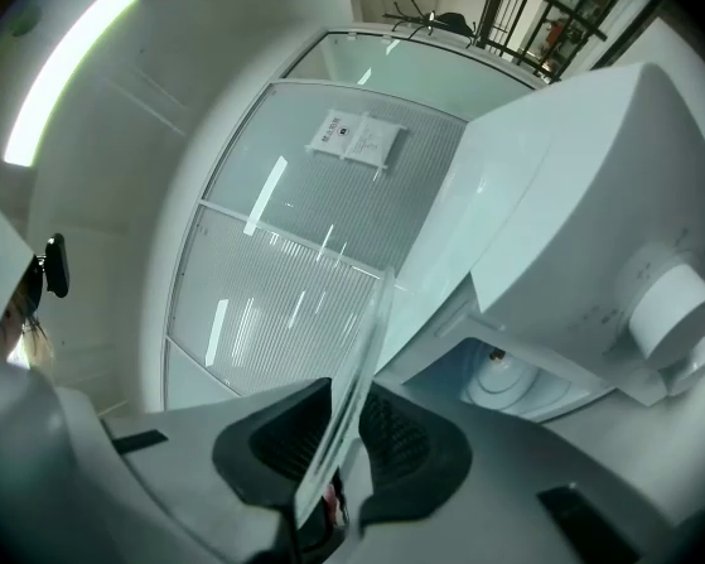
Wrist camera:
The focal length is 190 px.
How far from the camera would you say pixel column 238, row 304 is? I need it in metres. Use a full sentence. From where the picture was taken, pixel column 238, row 304 is about 1.018 metres away.
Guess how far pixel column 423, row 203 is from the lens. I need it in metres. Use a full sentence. The depth of pixel column 423, row 203 is 0.869 metres.
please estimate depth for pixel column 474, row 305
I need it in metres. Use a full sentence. Pixel column 474, row 305 appears at a camera distance of 0.088 metres.
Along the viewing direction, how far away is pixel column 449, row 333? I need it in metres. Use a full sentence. Pixel column 449, row 333 appears at a camera distance of 0.108 metres.
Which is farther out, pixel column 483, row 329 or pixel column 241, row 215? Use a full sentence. Of pixel column 483, row 329 and pixel column 241, row 215, the more remote from the camera is pixel column 241, row 215.
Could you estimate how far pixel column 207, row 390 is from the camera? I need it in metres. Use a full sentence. The distance between the camera and pixel column 207, row 390 comes out to 1.064 metres.
